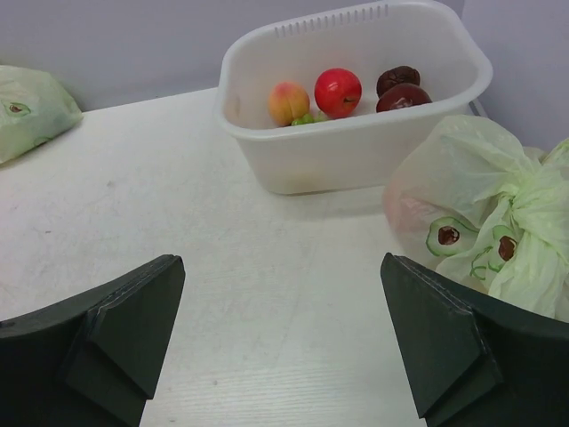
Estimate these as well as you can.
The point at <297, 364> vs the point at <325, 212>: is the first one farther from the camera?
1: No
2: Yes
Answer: 1
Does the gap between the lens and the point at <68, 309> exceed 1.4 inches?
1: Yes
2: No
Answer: 1
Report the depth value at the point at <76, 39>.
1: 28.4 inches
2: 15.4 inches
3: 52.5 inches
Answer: 1
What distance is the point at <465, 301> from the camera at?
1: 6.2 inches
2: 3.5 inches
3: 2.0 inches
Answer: 2
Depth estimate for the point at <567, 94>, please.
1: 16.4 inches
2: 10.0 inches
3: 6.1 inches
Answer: 1
